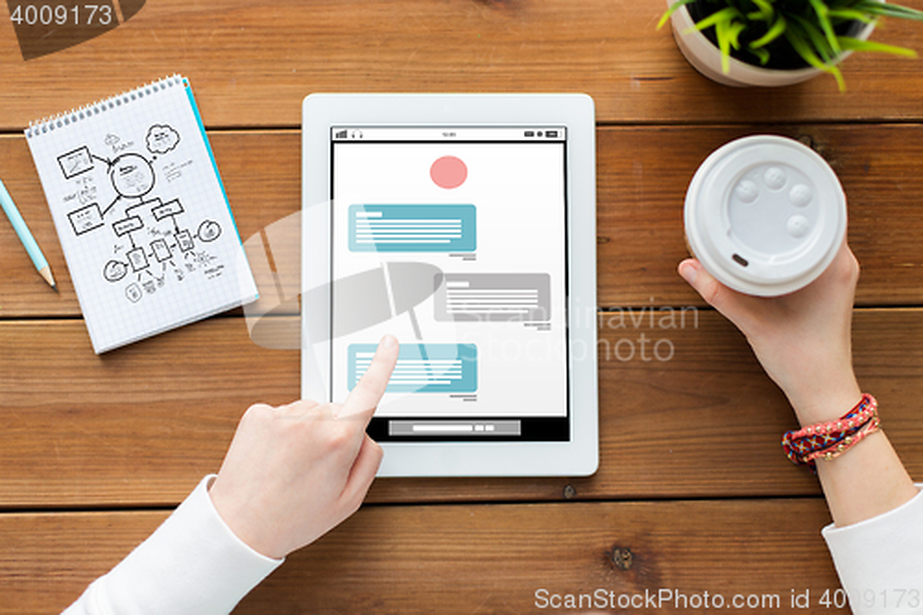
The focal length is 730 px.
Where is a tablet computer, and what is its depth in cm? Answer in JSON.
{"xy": [456, 276], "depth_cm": 45.3}
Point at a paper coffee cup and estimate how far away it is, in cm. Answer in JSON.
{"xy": [765, 215], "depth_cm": 40.1}
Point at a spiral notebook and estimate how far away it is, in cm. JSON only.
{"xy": [141, 213], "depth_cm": 46.4}
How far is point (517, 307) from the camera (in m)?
0.45
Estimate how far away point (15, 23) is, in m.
0.47
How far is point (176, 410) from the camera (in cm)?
46.6
